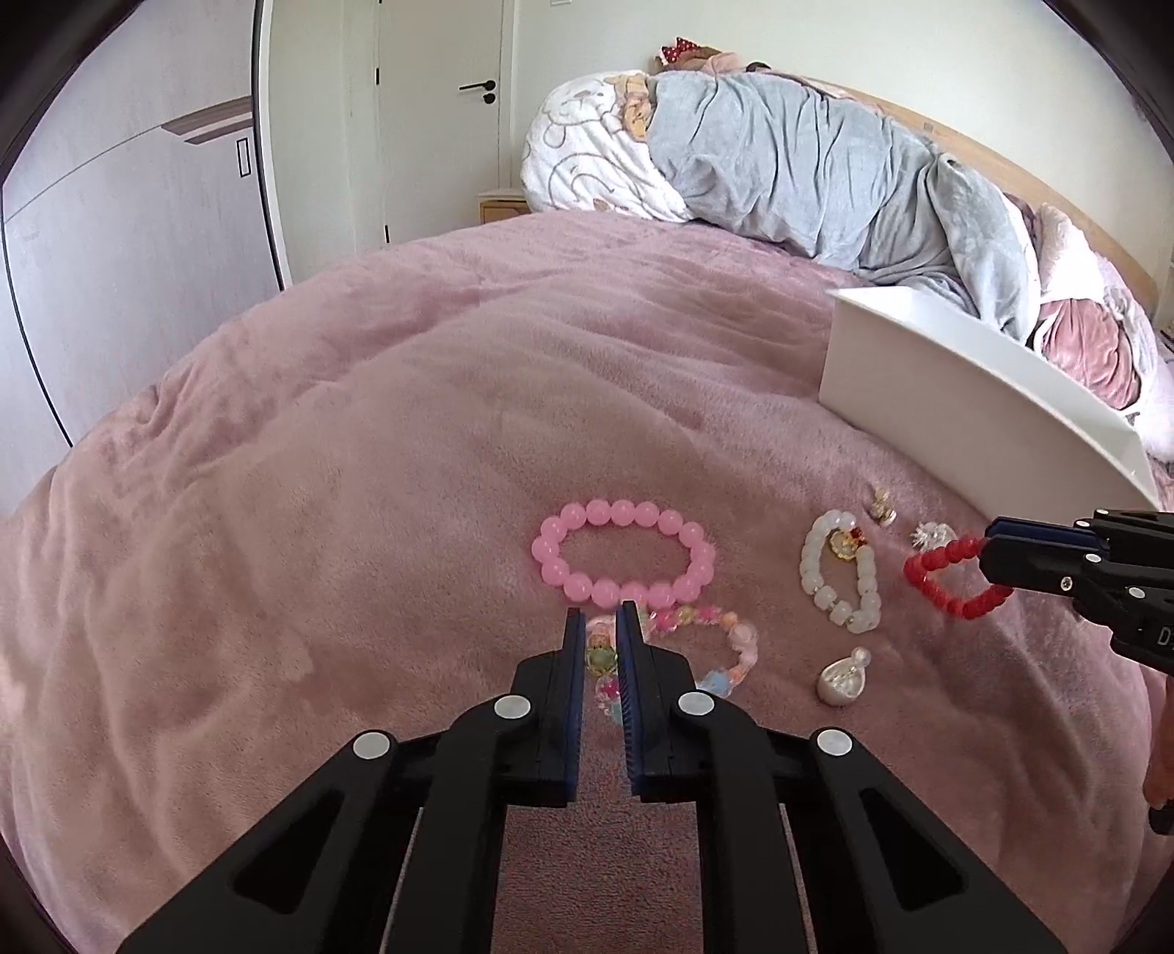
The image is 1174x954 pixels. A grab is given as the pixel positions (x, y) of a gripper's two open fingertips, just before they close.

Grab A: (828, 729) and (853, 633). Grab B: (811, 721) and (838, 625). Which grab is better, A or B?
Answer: A

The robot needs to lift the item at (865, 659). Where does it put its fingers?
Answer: [[822, 756], [856, 613]]

